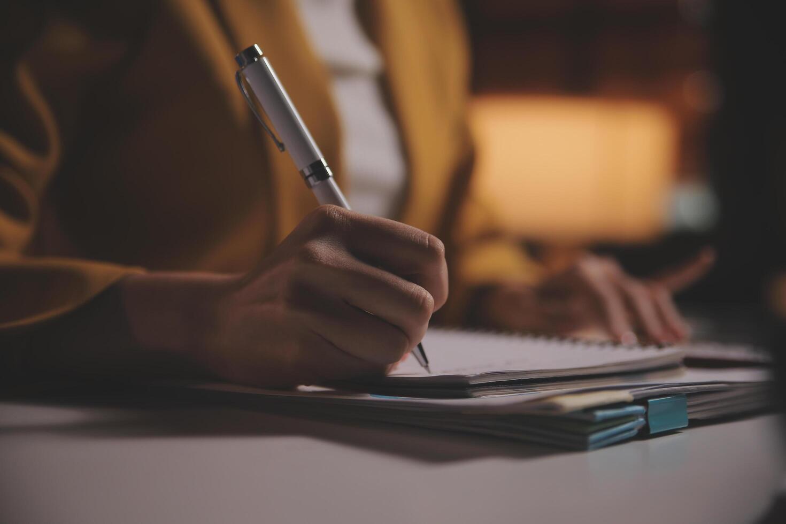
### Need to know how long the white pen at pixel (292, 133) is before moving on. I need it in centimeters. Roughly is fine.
15

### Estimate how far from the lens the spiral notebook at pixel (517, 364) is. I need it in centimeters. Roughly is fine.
38

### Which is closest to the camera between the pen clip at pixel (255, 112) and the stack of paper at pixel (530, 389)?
stack of paper

